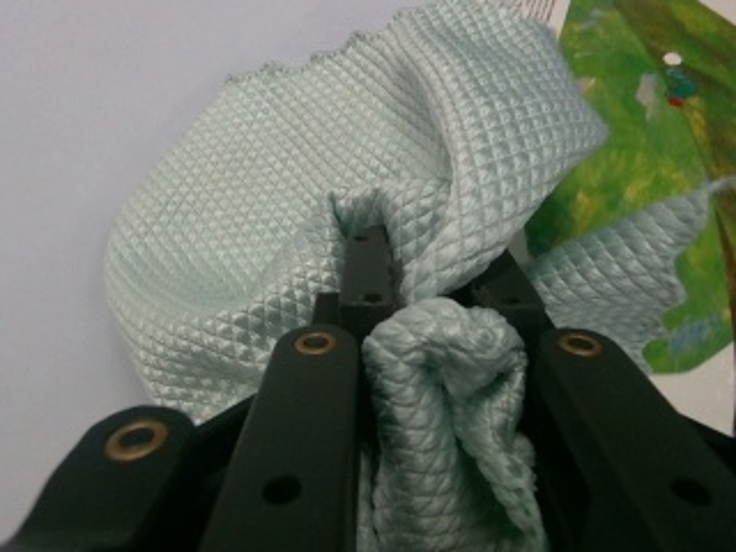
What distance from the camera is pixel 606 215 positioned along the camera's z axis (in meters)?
0.127

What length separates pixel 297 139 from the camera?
0.430ft

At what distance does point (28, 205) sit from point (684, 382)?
182mm

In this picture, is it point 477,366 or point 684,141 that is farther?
point 684,141

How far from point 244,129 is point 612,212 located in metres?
0.099

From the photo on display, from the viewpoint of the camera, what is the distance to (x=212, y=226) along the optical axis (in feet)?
0.401

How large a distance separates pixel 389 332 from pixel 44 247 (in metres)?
0.119

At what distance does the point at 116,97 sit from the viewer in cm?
16.5

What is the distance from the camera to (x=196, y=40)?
6.84 inches

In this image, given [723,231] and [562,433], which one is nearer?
[562,433]

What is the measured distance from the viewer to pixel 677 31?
6.03 inches

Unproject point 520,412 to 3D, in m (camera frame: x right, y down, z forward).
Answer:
(0.023, 0.021, 0.075)

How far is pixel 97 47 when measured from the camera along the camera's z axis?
0.174m

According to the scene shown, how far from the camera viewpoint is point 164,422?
0.062 meters

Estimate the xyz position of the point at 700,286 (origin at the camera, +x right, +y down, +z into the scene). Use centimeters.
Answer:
(8.1, 0.3, 11.8)

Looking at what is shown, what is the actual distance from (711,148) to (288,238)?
11.9 centimetres

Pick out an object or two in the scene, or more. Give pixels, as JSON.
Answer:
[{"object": "pale green waffle-weave cloth", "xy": [362, 187]}]

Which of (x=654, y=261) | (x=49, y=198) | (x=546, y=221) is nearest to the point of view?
(x=654, y=261)
